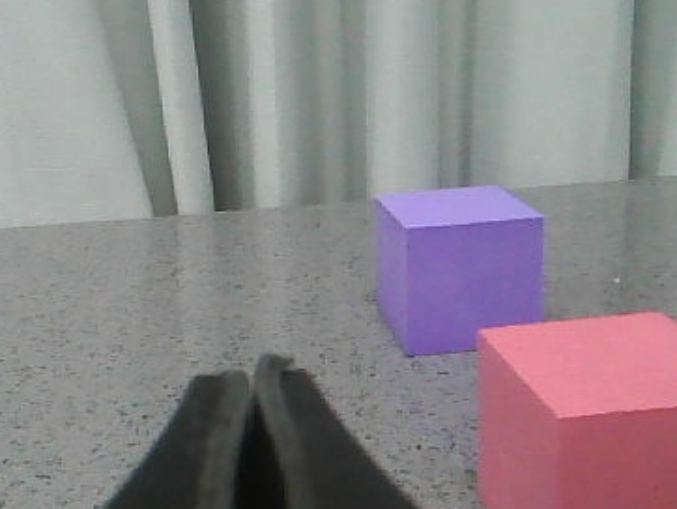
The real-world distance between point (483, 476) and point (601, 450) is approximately 67 millimetres.
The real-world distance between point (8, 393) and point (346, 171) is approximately 373 millimetres.
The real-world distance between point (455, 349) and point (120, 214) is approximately 323 millimetres.
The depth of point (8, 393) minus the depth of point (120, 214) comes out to -265 millimetres.
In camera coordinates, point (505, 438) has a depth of 284 millimetres.
